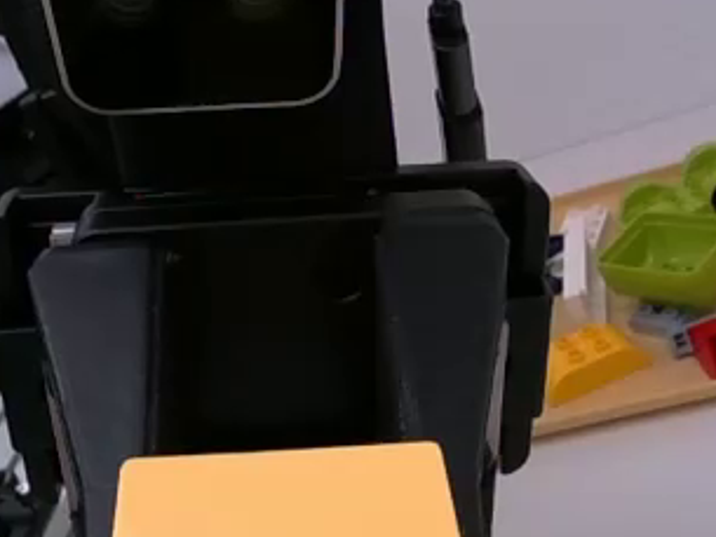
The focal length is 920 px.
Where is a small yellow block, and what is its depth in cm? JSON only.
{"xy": [597, 355], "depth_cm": 52.2}
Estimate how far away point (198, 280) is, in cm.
15.1
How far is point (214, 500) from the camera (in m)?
0.087
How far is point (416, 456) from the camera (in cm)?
9.0
